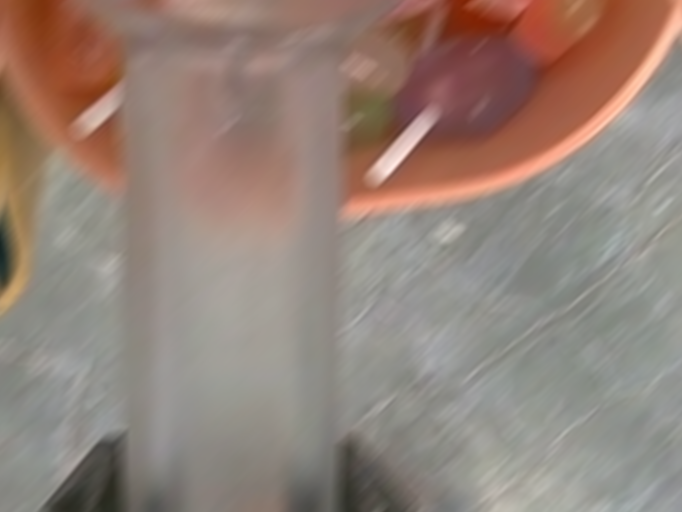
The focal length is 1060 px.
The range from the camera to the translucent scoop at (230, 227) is 0.114 m.
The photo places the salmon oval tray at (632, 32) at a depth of 0.163 m.
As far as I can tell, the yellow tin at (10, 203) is 0.148 m from the camera.
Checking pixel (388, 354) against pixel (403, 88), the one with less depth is pixel (403, 88).
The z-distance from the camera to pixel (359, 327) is 0.228 m.
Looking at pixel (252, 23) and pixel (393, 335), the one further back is pixel (393, 335).
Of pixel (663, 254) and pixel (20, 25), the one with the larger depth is pixel (663, 254).
